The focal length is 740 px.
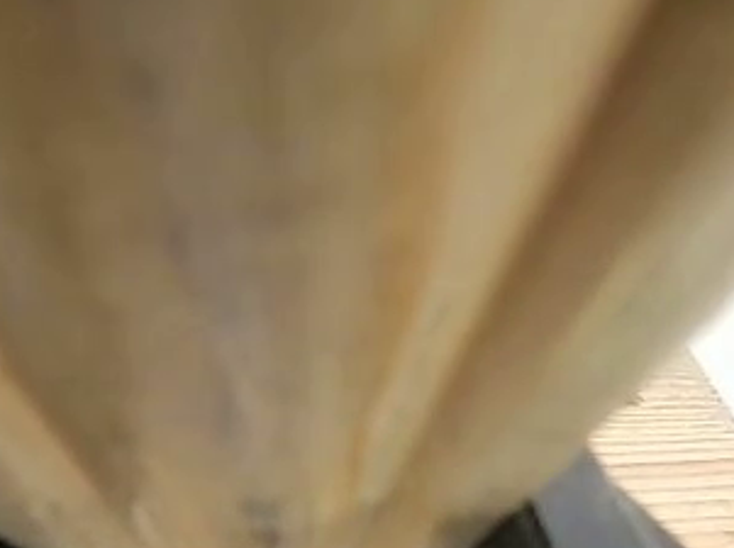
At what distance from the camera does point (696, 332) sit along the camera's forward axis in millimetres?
64

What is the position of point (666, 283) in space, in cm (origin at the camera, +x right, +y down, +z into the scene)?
(2.1, 0.1, 5.6)

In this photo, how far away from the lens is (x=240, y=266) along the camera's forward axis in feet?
0.154

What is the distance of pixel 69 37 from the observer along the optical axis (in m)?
0.039

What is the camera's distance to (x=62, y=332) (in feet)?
0.161

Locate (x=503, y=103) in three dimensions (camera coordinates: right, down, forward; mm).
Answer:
(8, -10, 45)

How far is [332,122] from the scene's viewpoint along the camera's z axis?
1.69 inches

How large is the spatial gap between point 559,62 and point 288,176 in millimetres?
16

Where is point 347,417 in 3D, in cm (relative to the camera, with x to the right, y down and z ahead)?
(-0.2, 1.1, 5.6)

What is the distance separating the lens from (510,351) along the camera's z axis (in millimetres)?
56

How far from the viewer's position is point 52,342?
1.94 inches

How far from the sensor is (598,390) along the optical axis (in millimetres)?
62

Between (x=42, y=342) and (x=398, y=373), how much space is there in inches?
1.01

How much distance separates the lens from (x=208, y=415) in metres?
0.054

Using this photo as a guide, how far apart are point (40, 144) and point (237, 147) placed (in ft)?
0.037

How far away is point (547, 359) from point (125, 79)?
0.036m
